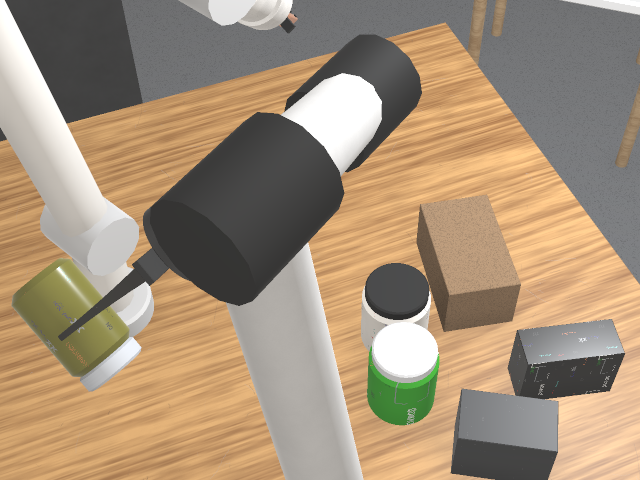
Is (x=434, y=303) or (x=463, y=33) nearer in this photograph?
(x=434, y=303)

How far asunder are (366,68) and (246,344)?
23.4cm

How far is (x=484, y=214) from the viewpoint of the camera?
1267 mm

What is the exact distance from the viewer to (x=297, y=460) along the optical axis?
0.65m

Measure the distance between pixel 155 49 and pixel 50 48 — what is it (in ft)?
1.93

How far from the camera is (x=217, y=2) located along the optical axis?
97.4cm

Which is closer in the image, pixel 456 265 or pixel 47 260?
pixel 456 265

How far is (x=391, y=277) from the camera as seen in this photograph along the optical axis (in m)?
1.18

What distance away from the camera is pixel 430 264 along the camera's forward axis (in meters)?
1.27

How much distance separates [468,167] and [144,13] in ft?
5.09

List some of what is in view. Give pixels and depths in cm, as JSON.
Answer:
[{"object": "jar", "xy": [63, 308], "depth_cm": 79.0}]

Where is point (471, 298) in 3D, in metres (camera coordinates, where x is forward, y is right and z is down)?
(1.202, 0.184, 0.071)

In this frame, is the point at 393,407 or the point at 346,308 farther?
the point at 346,308

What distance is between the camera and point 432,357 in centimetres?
109.9

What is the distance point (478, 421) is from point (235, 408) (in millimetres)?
294

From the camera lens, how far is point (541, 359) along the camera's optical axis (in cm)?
112.4

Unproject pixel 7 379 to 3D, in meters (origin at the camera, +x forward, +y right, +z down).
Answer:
(1.216, -0.383, 0.171)

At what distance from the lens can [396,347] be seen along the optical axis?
1108mm
